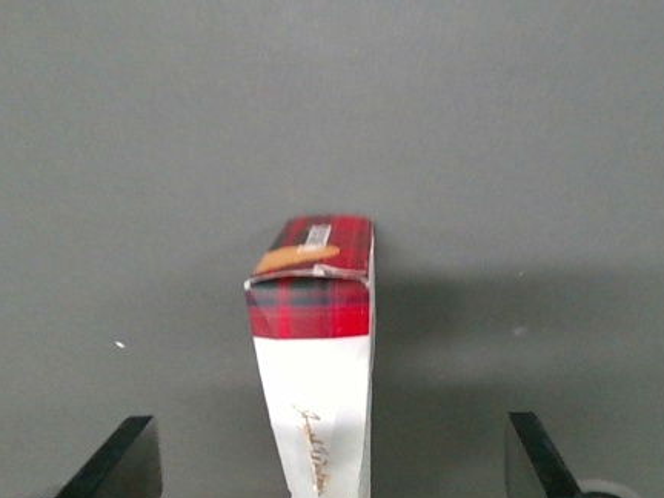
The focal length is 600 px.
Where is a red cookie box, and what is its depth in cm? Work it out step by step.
Location: (318, 381)
Opposite edges: (266, 402), (371, 402)
Apparent size = 371 − 266 = 105 px
Real size ≈ 3.7 cm
Distance from the camera = focal length × real size ÷ apparent size = 600 × 3.7 ÷ 105 = 21.1 cm
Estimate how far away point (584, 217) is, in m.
0.289
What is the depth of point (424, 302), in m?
0.301
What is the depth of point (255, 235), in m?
0.298
